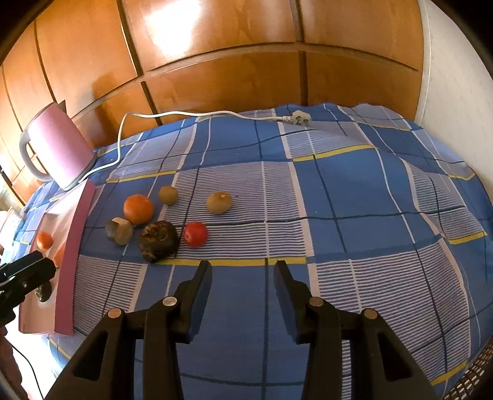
Width across the tomato, please. (in cm) Number only.
2.6
